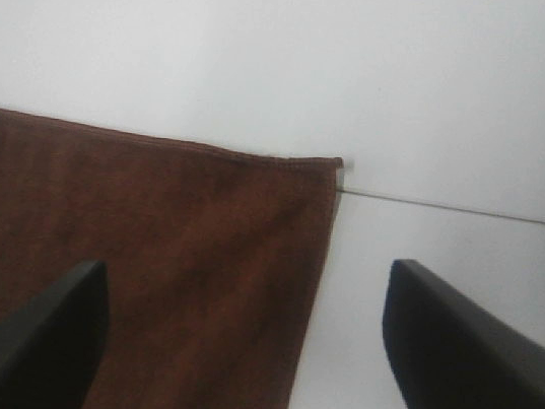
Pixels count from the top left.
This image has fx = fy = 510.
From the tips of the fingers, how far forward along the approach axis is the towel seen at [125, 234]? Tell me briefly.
I'd say 4.4 inches.

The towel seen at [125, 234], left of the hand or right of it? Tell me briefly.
Hmm, left.

